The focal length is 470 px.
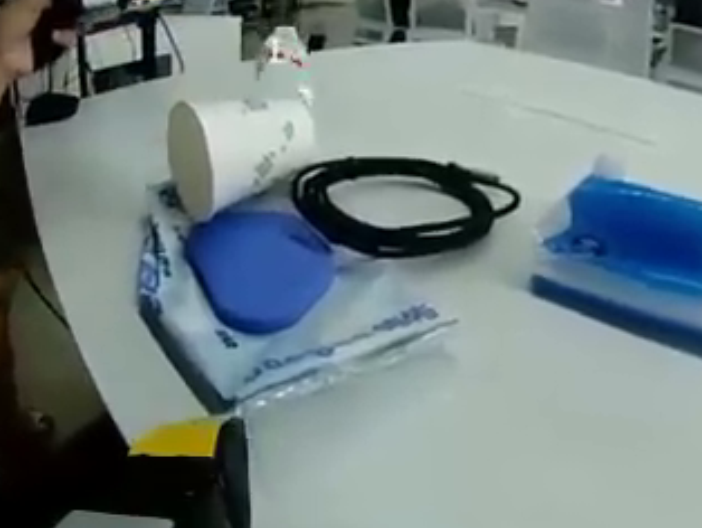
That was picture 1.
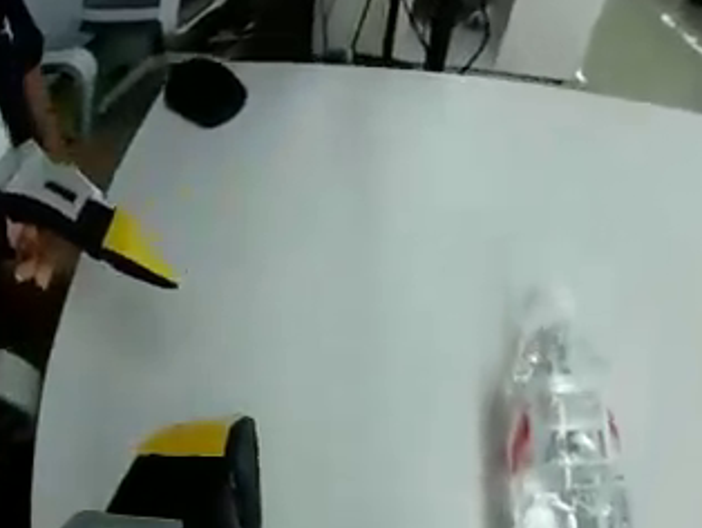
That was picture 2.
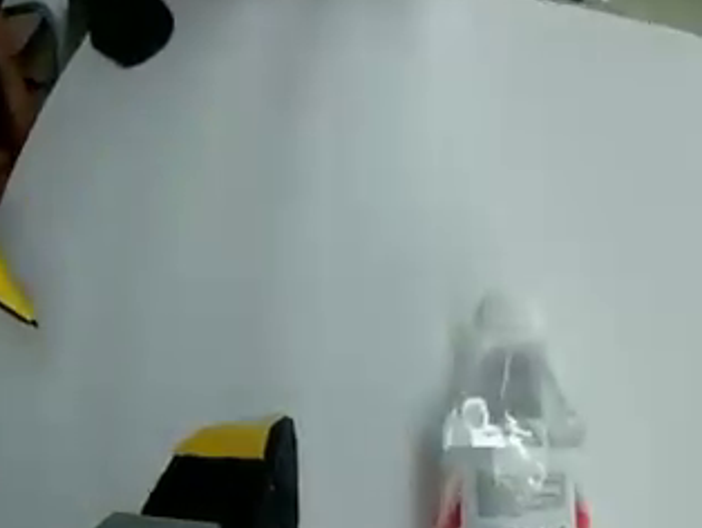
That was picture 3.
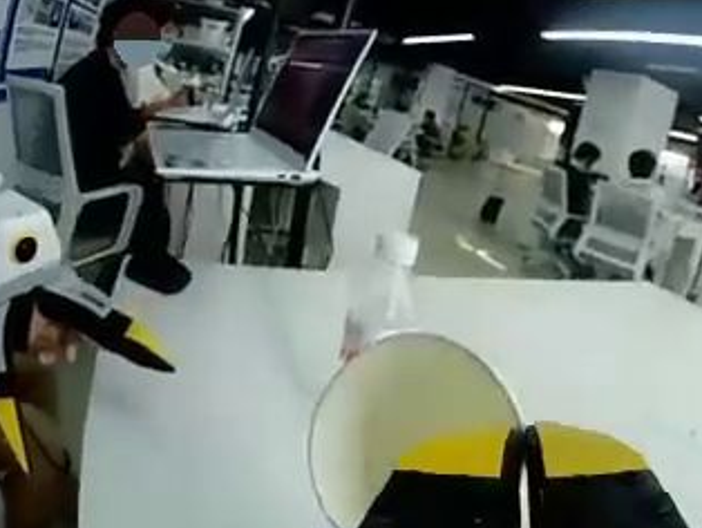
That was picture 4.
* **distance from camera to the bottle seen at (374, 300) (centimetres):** 36.4
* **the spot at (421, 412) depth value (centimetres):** 14.1
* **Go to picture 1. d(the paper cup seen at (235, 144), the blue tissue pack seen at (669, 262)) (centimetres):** 24.8
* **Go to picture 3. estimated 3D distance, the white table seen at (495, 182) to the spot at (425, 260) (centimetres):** 6.9
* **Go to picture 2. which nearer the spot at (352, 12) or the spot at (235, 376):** spot at (235, 376)
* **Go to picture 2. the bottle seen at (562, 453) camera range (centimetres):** 19.5
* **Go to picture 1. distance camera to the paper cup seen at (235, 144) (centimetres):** 26.5
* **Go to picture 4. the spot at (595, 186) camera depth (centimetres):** 286.9
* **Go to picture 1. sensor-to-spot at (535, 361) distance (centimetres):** 20.1
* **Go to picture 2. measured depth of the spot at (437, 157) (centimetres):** 40.0
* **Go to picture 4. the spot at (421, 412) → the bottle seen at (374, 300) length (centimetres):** 22.4
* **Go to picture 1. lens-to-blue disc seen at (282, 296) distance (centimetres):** 23.1
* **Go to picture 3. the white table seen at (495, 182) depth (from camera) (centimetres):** 27.0
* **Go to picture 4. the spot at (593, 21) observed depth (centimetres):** 397.2
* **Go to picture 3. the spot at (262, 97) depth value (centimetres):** 30.4
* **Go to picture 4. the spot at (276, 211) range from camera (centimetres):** 251.2
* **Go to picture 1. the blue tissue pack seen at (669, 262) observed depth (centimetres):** 20.2
